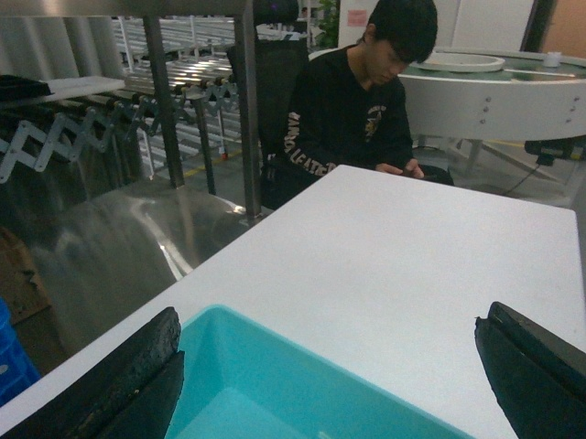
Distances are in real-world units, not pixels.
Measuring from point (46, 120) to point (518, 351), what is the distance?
4.812ft

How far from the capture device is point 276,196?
1.388 metres

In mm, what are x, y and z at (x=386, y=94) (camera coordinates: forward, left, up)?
(1340, -309, 491)

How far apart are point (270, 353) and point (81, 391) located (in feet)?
0.787

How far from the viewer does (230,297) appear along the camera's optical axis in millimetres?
485

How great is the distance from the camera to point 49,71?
170.9cm

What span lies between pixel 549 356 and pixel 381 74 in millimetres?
1205

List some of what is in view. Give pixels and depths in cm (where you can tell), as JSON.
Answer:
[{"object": "dark blue crate", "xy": [10, 358]}, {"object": "blue box", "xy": [276, 385]}, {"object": "white table", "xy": [394, 248], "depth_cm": 58.7}]

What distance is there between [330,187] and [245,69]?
0.449m

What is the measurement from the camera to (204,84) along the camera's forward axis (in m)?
1.726

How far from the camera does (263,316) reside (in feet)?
1.490

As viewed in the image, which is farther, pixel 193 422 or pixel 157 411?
pixel 193 422

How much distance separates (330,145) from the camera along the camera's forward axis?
4.207 feet

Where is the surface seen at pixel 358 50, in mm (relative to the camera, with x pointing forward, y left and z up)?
(1195, -184, 581)

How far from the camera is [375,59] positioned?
1125mm

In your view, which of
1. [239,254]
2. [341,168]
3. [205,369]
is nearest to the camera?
[205,369]

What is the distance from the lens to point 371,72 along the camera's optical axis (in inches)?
46.48

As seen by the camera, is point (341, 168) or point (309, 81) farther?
point (309, 81)
